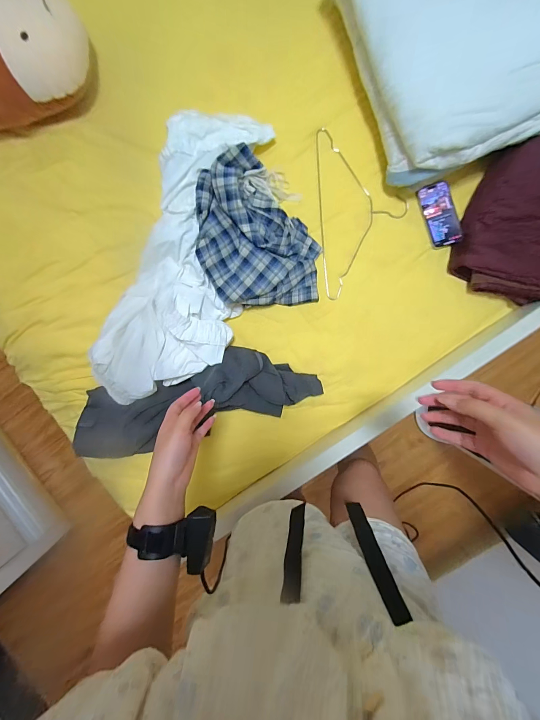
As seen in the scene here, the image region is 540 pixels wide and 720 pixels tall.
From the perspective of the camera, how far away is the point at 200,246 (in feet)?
2.221

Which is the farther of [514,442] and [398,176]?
[398,176]

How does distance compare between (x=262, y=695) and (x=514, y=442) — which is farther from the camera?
(x=514, y=442)

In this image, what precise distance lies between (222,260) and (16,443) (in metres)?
1.550

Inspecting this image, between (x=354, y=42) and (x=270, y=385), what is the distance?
29.37 inches

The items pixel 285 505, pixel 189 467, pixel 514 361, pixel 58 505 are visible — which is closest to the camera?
pixel 189 467

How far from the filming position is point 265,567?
0.495 m

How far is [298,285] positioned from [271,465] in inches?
17.85

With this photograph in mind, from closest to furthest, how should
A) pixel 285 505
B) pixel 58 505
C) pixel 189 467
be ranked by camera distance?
pixel 189 467
pixel 285 505
pixel 58 505

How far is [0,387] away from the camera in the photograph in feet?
4.961

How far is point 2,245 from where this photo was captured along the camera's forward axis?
0.801 metres

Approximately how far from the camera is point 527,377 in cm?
137.2

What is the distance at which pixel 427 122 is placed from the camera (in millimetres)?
576

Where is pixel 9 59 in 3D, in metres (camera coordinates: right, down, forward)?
(-0.502, -0.580, 0.603)

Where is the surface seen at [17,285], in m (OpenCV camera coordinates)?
(-0.658, -0.194, 0.815)

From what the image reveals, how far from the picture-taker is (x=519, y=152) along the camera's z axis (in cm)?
66.9

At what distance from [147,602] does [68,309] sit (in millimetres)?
695

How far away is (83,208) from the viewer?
31.59 inches

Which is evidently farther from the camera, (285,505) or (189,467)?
(285,505)

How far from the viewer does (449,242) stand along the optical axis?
28.89 inches

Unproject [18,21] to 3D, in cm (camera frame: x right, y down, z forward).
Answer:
(-47.3, -63.5, 58.7)

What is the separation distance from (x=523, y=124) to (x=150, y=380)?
894 millimetres

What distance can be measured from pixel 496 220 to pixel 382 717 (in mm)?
839
